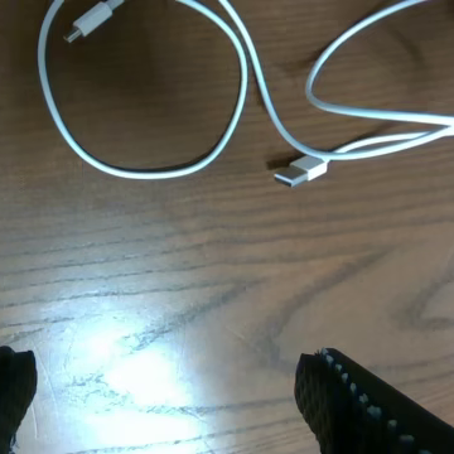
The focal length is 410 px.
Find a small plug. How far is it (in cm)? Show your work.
Pixel: (307, 169)
Opposite edges: (279, 182), (323, 160)
Size in the image = √((323 - 279)² + (182 - 160)²) = 49 px
True size ≈ 2.7 cm
Depth = focal length × true size / size in the image = 410 × 2.7 / 49 = 22.6 cm
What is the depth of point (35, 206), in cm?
19.3
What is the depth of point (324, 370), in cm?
8.9
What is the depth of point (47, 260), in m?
0.198
